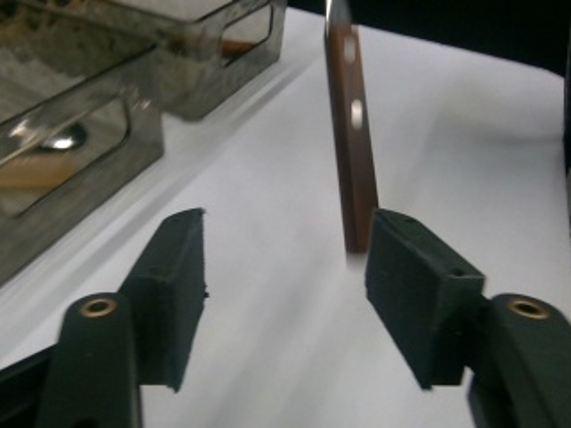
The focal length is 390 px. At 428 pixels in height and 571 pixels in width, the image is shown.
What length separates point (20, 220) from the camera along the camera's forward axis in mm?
172

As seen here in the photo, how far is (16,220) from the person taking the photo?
170 millimetres

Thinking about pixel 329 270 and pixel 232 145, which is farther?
pixel 232 145

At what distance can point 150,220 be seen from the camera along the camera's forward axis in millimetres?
222

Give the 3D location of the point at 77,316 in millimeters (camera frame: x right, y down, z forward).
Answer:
(-35, 17, 61)

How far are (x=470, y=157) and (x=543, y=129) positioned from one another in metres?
0.095

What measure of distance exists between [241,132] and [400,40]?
26.6 cm

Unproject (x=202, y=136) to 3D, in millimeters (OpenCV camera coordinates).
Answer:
(-62, -58, 285)

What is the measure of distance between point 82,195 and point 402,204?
7.69 inches

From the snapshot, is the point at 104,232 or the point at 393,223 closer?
the point at 393,223

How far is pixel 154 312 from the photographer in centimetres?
7.0

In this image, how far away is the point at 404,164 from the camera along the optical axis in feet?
0.950

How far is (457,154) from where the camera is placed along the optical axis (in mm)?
307

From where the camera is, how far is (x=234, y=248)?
0.216 m

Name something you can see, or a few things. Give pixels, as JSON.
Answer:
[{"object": "riveted handle", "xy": [350, 150]}]

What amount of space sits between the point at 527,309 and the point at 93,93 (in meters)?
0.192

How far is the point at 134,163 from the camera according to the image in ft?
0.774
